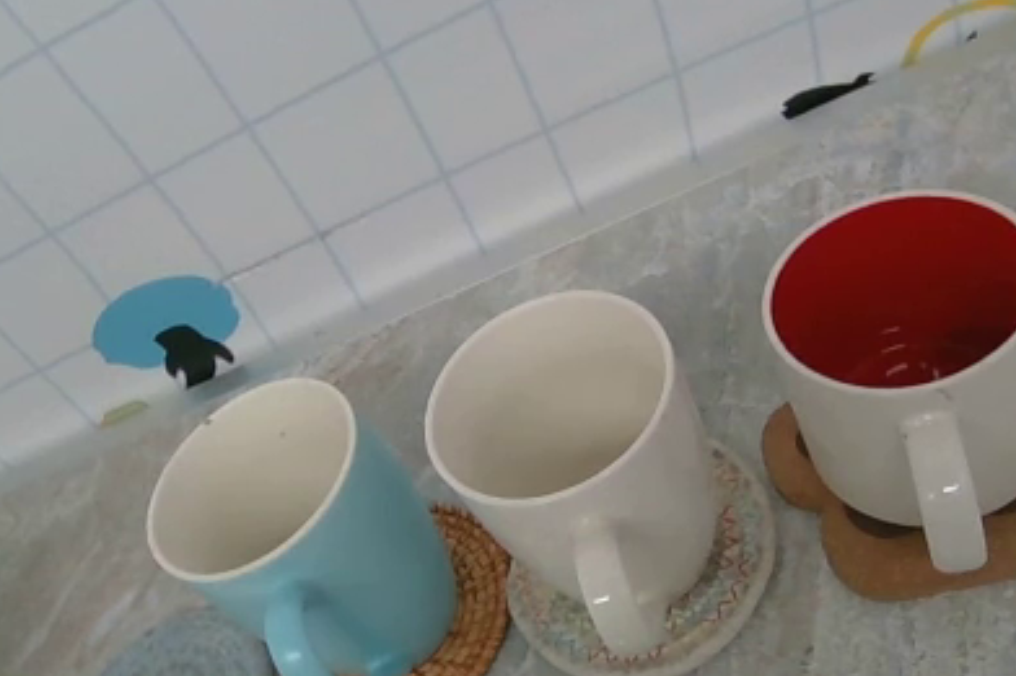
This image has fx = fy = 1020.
Determine whether the light blue cup at (x=283, y=506) is narrower than 0.1 m. Reply YES or NO.

YES

How long is the light blue cup at (x=283, y=506) please?

That's around 0.121 m.

Need depth of the light blue cup at (x=283, y=506) from the camera.

It's 0.387 m away.

Where along the depth axis is the coaster at (x=457, y=666), counting from the camera?

Approximately 0.386 m.

